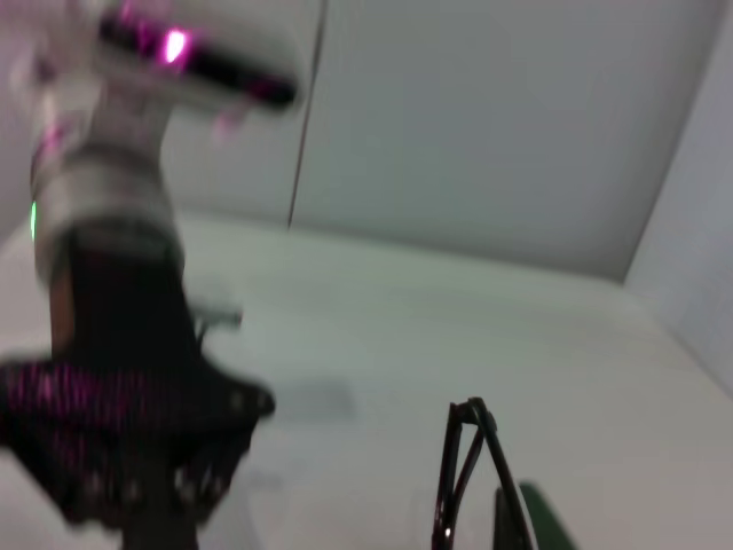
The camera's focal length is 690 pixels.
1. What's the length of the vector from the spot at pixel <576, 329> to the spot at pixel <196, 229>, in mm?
Somewhere around 354 millimetres.
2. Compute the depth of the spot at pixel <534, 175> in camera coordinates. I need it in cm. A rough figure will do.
Roughly 69 centimetres from the viewpoint.
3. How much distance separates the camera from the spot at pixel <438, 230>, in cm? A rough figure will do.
Approximately 70 centimetres.
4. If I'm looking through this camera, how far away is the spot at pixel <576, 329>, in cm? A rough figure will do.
It's 64 centimetres away.
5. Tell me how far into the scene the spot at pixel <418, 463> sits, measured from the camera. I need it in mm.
Somewhere near 414 millimetres.
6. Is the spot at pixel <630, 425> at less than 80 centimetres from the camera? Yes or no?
yes
